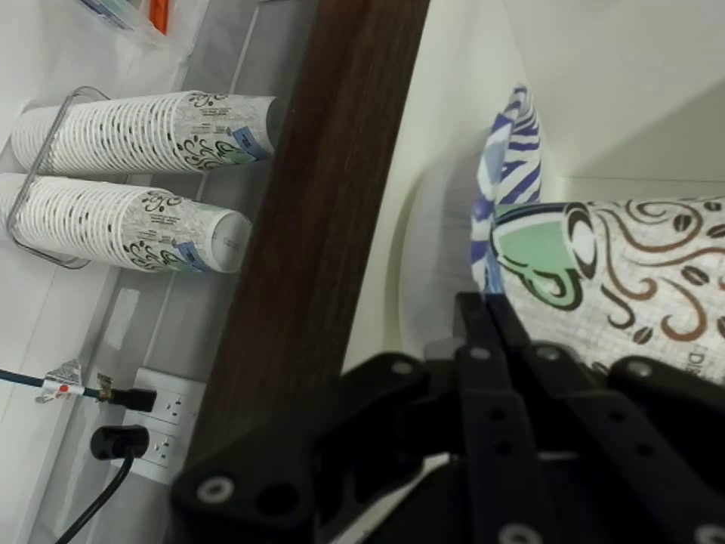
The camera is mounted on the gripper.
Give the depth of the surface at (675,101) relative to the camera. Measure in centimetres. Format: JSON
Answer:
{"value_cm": 35.1}
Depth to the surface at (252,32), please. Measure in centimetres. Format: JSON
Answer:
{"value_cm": 78.7}
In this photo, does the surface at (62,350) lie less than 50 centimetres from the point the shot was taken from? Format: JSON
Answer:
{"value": false}
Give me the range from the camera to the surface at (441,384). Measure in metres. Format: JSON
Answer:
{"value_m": 0.123}
